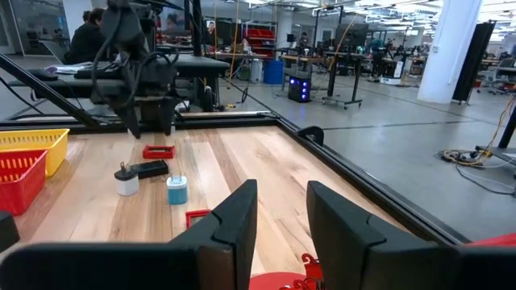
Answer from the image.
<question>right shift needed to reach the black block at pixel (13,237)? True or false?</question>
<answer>false</answer>
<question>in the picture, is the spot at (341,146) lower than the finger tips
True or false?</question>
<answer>false</answer>
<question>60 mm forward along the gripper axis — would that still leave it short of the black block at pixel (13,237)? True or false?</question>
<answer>true</answer>
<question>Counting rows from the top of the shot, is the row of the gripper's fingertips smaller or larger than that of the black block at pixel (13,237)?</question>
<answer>smaller</answer>
